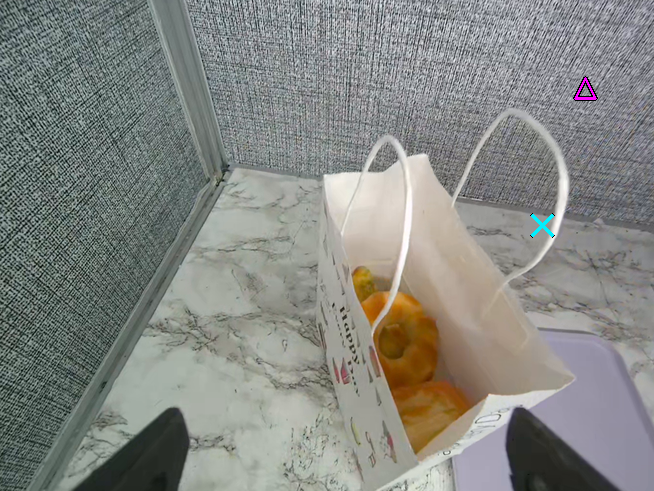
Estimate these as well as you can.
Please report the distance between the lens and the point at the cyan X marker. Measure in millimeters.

619

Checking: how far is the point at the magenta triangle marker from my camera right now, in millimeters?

505

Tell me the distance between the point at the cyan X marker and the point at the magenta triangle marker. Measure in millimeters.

231

